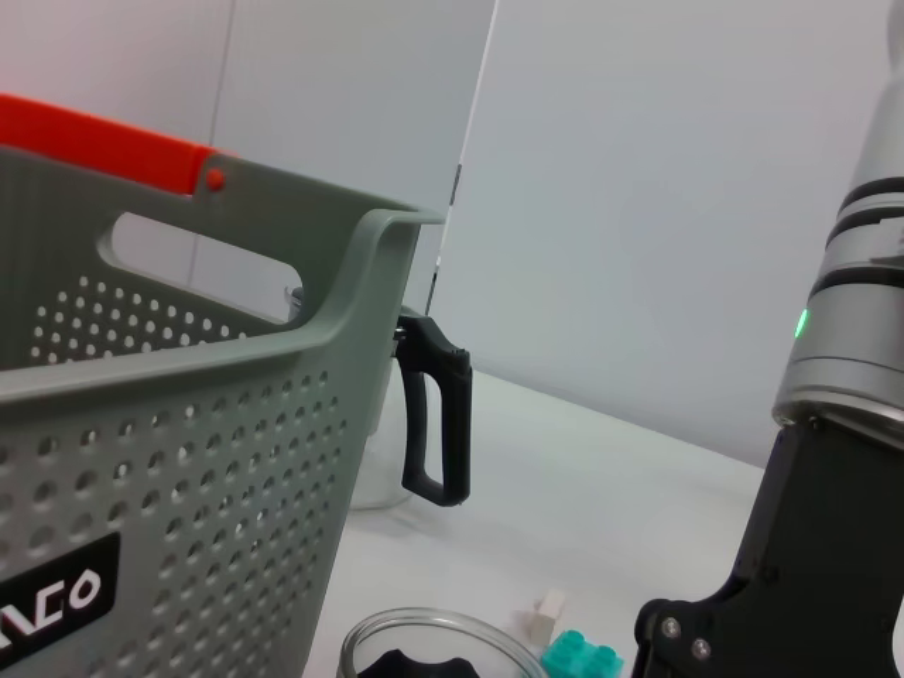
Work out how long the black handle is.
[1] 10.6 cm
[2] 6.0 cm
1
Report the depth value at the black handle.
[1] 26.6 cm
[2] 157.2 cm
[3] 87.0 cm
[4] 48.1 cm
4
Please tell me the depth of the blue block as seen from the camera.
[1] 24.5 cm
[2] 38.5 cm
2
